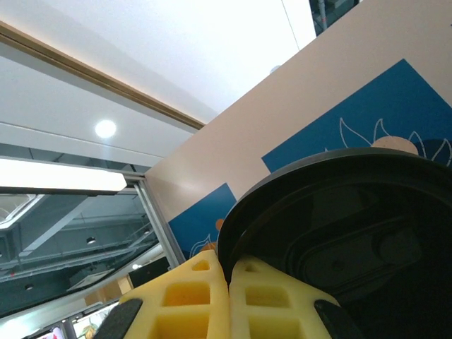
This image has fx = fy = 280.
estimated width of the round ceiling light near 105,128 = 17 centimeters
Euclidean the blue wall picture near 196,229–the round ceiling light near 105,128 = 188 centimeters
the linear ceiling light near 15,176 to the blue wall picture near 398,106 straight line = 83 centimeters
